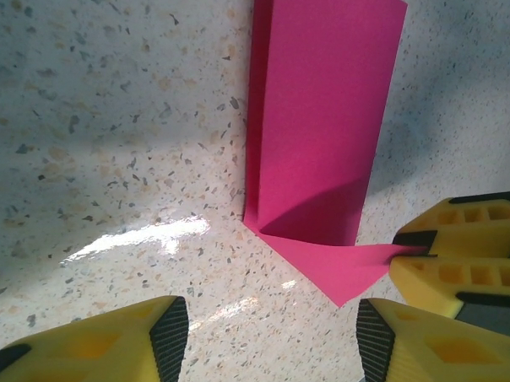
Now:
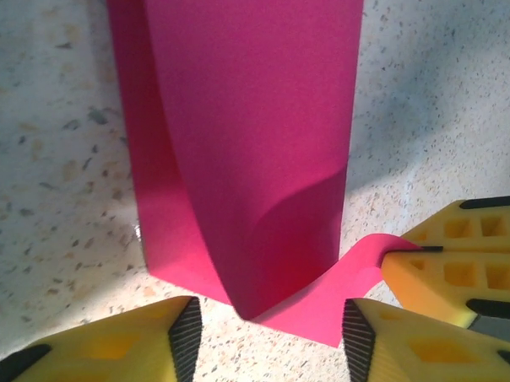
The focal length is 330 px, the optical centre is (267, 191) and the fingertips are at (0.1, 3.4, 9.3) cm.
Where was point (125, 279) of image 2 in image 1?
[228, 222]
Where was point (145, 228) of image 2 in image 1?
[246, 186]
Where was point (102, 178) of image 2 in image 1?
[229, 145]
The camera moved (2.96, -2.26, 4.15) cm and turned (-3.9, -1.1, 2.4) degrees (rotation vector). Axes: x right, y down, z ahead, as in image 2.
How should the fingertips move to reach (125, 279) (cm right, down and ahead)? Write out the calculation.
Same point in image 1: (228, 222)
Lens distortion: small
Without the rotation = (228, 222) rotated by (3.9, 1.1, -2.4) degrees = (235, 201)
Parallax in x = 235 - 125 = 110 px
Pixels from centre = 235 - 267 = -32 px
Depth = (focal length · move right - pixels from centre · move ahead) / parallax = (330 · 2.96 - (-32) · 4.15) / 110 = (976.8 - (-132.8)) / 110 = 1109.6 / 110 = 10.1 cm
Right of the camera = (x - centre x) · depth / focal length = (125 - 267) · 10.1 / 330 = -4.3 cm
Down from the camera = (y - centre y) · depth / focal length = (279 - 191) · 10.1 / 330 = 2.7 cm
From the fingertips = (right, down, depth) - fingertips = (-4.3, 2.7, 10.1) - (0.1, 3.4, 9.3) = (-4.4, -0.7, 0.8) cm
If I closed now, would that point be between the fingertips? maybe
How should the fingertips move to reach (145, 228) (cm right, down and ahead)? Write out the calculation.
Same point in image 1: (246, 186)
Lens distortion: small
Without the rotation = (246, 186) rotated by (3.9, 1.1, -2.4) degrees = (252, 164)
Parallax in x = 252 - 145 = 107 px
Pixels from centre = 252 - 267 = -15 px
Depth = (focal length · move right - pixels from centre · move ahead) / parallax = (330 · 2.96 - (-15) · 4.15) / 107 = (976.8 - (-62.25)) / 107 = 1039.05 / 107 = 9.7 cm
Right of the camera = (x - centre x) · depth / focal length = (145 - 267) · 9.7 / 330 = -3.6 cm
Down from the camera = (y - centre y) · depth / focal length = (228 - 191) · 9.7 / 330 = 1.1 cm
From the fingertips = (right, down, depth) - fingertips = (-3.6, 1.1, 9.7) - (0.1, 3.4, 9.3) = (-3.7, -2.3, 0.4) cm
If I closed now, would that point be between the fingertips? no
